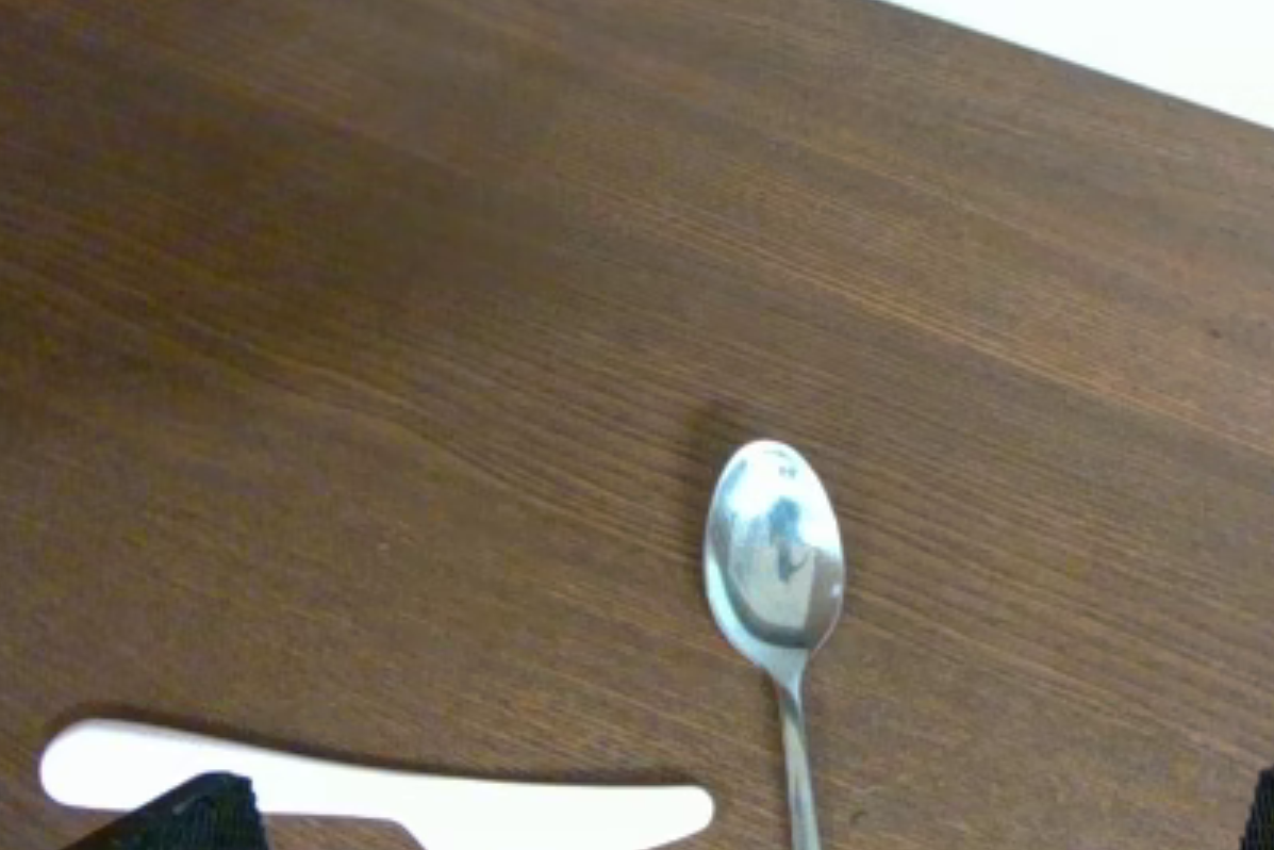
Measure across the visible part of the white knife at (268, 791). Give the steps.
Physical span ≈ 17.2 cm
Endpoints: (39, 765), (680, 839)
Span in the image = √((680 - 39)² + (839 - 765)²) = 645 px
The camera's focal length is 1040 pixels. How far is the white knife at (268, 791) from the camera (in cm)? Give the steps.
Depth = focal length · physical span / span in the image = 1040 · 17.2 / 645 = 27.7 cm
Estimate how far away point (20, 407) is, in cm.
32.3
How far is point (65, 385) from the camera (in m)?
0.328
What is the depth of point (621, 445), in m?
0.329
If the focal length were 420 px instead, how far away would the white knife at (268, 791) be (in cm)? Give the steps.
Depth = focal length · physical span / span in the image = 420 · 17.2 / 645 = 11.2 cm
